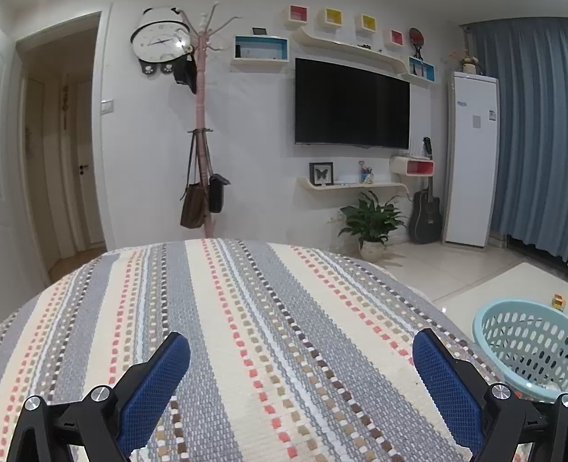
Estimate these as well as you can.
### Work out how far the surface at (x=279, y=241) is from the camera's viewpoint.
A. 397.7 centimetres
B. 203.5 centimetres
B

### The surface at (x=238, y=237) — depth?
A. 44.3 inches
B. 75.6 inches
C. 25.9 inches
B

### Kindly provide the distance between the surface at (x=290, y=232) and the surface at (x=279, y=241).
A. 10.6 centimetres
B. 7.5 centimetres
A

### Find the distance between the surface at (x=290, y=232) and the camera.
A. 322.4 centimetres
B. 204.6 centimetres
B

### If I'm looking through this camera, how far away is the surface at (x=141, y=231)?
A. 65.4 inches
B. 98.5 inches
A

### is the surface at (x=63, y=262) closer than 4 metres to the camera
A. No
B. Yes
B

